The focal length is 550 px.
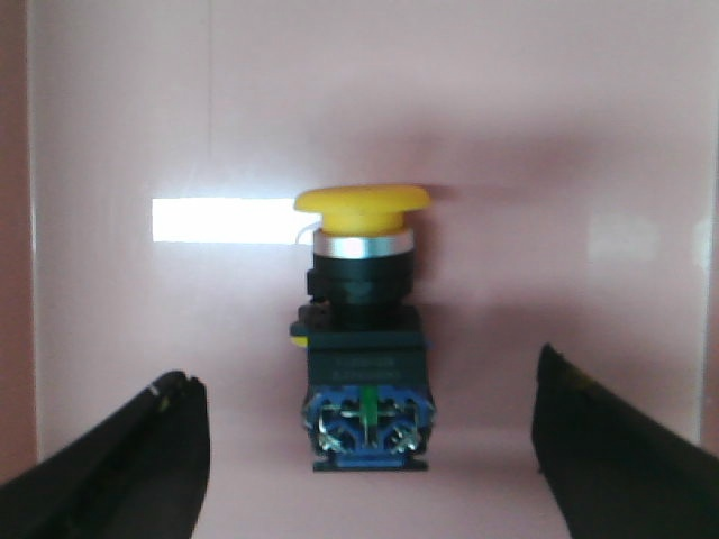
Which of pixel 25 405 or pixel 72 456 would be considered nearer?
pixel 72 456

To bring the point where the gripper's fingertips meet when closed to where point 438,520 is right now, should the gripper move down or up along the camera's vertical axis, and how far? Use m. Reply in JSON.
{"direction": "down", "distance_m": 0.058}

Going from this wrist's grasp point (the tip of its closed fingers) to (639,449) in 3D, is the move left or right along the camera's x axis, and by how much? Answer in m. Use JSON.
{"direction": "right", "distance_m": 0.037}

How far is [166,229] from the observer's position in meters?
0.183

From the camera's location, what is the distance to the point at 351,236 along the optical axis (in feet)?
0.480

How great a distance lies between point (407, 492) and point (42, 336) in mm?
133

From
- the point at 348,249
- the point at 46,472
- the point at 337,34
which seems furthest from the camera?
the point at 337,34

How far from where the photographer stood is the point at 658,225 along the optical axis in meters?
0.182

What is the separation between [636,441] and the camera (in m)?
0.081

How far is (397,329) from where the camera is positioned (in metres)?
0.148

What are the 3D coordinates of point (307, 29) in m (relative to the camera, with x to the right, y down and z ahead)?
(-0.015, -0.072, 0.178)

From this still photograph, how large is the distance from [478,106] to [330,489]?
0.137 metres

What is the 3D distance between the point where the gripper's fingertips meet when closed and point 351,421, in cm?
3.4

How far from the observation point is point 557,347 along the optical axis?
185 mm

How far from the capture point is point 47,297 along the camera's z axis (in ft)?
0.606

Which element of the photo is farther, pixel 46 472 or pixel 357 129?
pixel 357 129

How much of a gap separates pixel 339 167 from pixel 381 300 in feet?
0.169

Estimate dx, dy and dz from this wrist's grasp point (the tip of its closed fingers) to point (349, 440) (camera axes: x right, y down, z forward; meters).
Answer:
(-0.005, 0.018, 0.033)

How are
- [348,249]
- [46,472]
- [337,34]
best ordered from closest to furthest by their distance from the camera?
[46,472], [348,249], [337,34]

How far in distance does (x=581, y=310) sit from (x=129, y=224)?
15.1 centimetres

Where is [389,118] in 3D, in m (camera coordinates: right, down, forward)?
(0.011, -0.045, 0.179)

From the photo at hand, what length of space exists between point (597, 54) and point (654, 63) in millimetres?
19

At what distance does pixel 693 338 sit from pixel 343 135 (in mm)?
131

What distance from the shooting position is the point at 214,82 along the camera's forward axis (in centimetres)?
17.9

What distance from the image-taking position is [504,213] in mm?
182

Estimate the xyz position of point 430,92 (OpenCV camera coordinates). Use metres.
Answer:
(0.024, -0.053, 0.179)

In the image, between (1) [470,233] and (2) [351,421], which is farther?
(1) [470,233]
